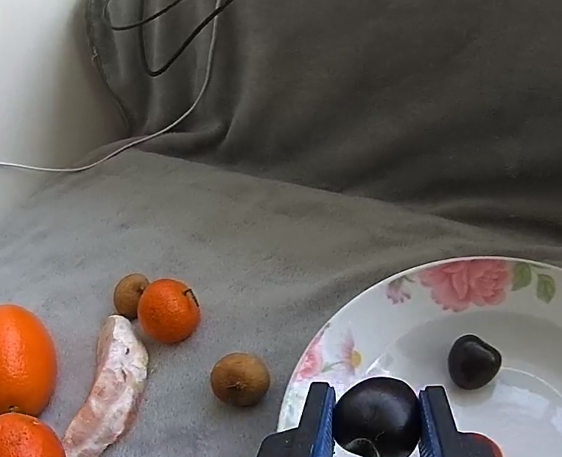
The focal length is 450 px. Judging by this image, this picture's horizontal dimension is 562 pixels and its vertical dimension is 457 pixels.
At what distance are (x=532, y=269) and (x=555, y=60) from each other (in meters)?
0.122

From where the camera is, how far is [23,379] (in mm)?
219

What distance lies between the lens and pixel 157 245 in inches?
13.02

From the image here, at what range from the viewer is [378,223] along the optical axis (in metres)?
0.295

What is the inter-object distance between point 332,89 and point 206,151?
168 mm

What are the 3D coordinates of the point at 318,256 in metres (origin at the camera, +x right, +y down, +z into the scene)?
(0.024, 0.017, 0.285)

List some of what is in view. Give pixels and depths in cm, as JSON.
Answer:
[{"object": "dark cherry", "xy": [376, 423], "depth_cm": 10.5}, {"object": "floral plate", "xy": [515, 268], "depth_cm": 20.5}]

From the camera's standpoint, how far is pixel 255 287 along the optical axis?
0.276 m

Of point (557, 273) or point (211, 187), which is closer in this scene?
point (557, 273)

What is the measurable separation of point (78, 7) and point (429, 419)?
536mm

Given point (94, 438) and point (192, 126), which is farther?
point (192, 126)

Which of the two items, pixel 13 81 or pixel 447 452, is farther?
pixel 13 81

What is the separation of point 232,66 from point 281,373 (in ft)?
0.870

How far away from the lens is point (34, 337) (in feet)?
0.785

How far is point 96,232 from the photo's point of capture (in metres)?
0.368

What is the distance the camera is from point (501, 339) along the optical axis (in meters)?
0.196

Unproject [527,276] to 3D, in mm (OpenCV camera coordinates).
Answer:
(122, 22, 201)

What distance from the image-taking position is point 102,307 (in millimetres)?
297
